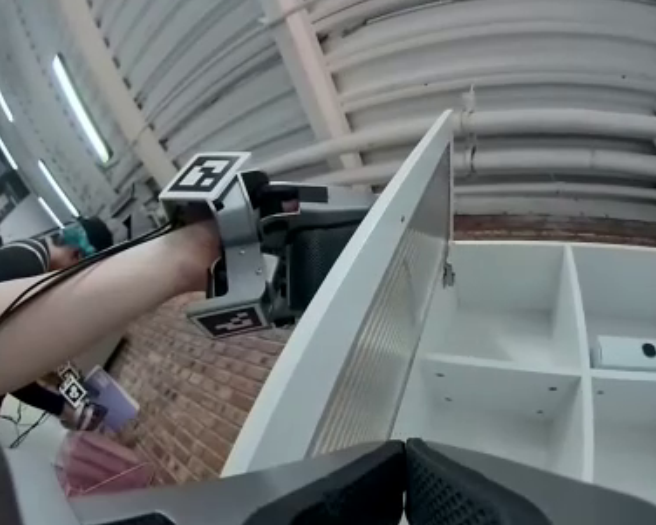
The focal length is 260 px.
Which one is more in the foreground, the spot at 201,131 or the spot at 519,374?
The spot at 519,374.
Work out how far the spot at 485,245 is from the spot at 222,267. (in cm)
Roughly 59.6 centimetres.
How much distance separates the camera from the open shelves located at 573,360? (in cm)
Roughly 31.1 centimetres.
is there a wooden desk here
Nope.
